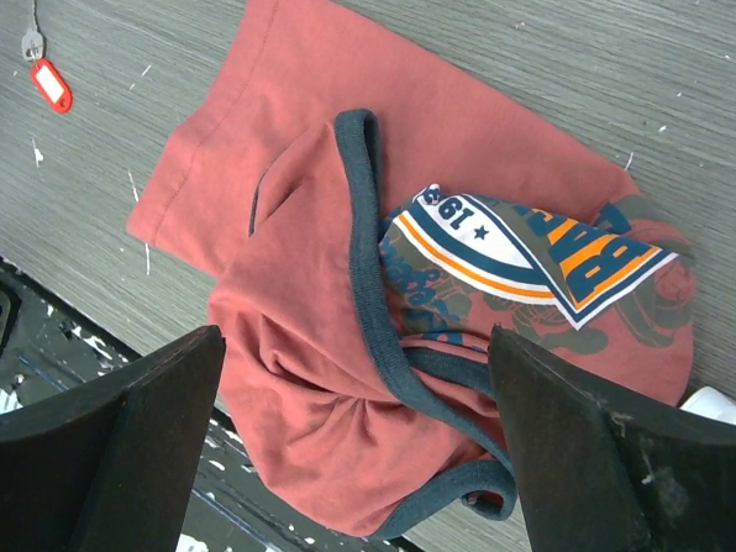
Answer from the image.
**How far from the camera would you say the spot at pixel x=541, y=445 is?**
It's roughly 10.7 cm from the lens.

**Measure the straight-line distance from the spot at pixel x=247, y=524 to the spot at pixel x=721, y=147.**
It's about 38.3 cm.

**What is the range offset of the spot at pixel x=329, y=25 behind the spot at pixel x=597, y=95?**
The spot at pixel x=329, y=25 sits 3.9 cm further back.

